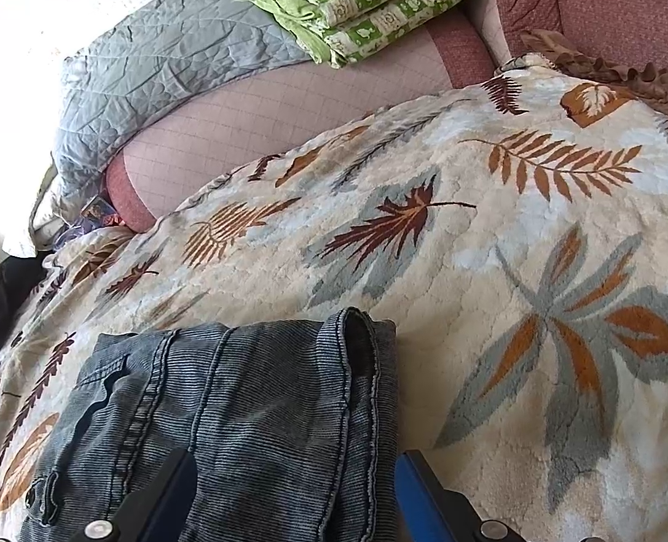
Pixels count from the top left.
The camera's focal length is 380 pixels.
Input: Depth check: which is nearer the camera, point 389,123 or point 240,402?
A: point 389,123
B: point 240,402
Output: B
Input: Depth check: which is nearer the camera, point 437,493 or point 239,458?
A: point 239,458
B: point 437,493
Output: B
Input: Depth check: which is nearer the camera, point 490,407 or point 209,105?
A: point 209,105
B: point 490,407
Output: B
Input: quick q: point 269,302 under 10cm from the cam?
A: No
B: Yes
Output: A
